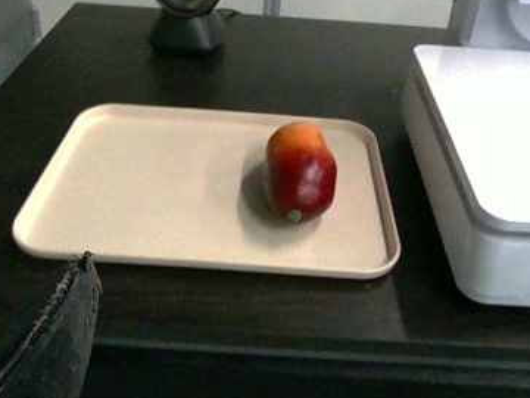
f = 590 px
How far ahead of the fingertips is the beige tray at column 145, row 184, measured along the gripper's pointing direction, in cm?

The beige tray at column 145, row 184: 35.5 centimetres.

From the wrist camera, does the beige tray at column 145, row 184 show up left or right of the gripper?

From what I can see, left.

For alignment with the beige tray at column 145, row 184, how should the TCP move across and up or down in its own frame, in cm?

It's 12.3 centimetres to the left and 23.1 centimetres down.

